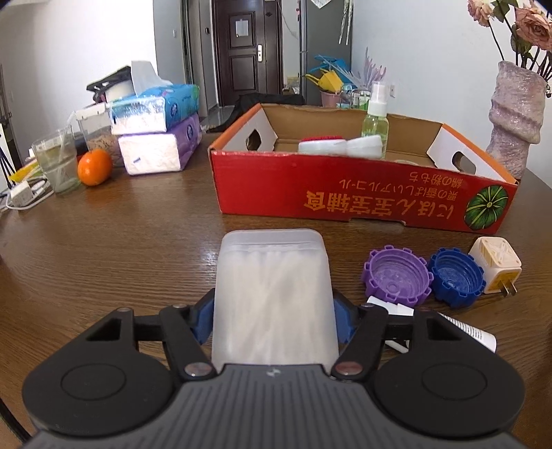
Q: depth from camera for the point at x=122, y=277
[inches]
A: 7.6 in
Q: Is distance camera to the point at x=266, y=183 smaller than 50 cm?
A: yes
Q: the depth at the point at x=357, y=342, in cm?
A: 7.3 cm
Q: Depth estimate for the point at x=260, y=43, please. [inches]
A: 136.7 in
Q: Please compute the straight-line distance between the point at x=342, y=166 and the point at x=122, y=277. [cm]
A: 21.1 cm
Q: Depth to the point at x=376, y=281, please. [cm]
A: 16.1 cm
